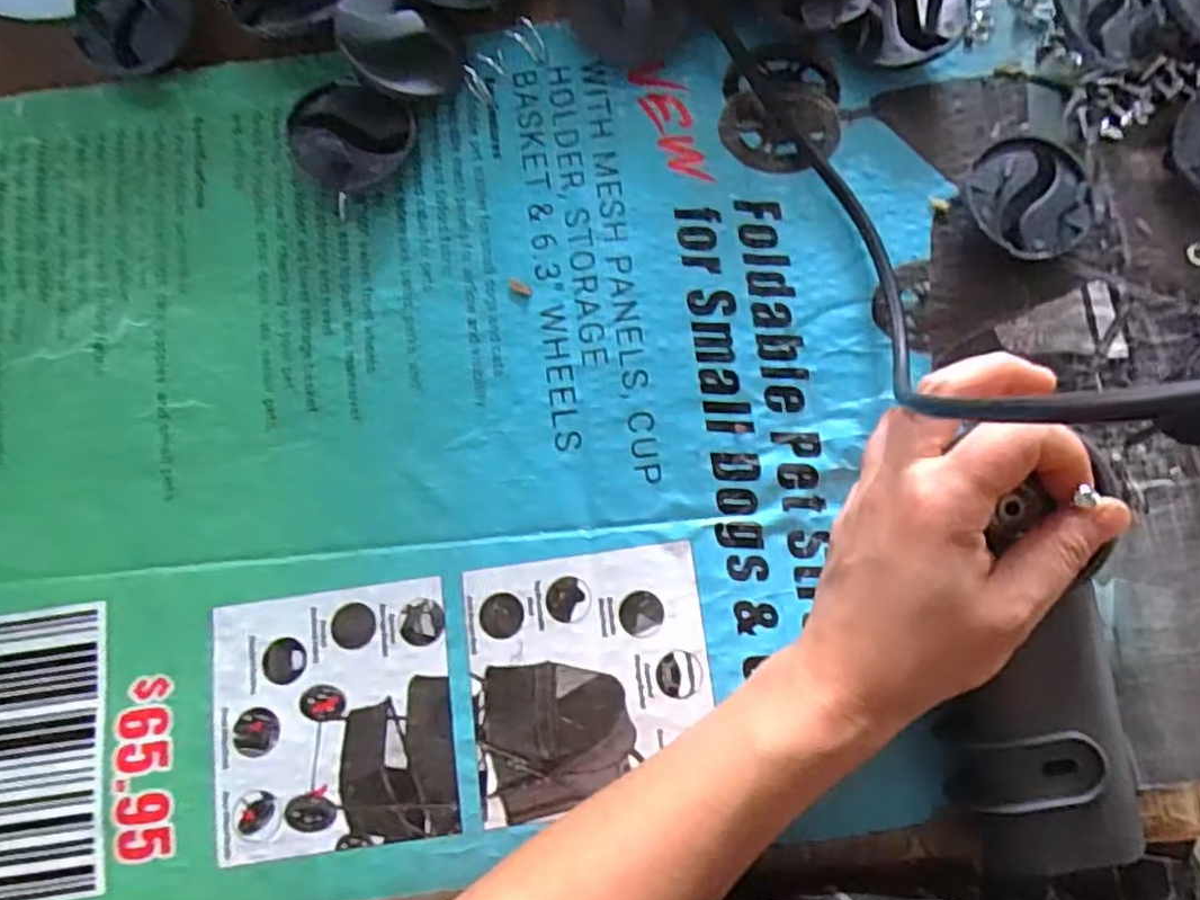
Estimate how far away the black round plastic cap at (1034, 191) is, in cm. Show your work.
Edges: (959, 197), (1092, 197)
Physical size ~ 5.9 cm
Apparent size = 1092 - 959 = 133 px
Focal length ~ 710 px
Depth = focal length * physical size / apparent size = 710 * 5.9 / 133 = 31.5 cm
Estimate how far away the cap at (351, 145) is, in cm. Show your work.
Edges: (285, 138), (416, 138)
Physical size ~ 6.1 cm
Apparent size = 416 - 285 = 131 px
Depth = focal length * physical size / apparent size = 710 * 6.1 / 131 = 33.1 cm
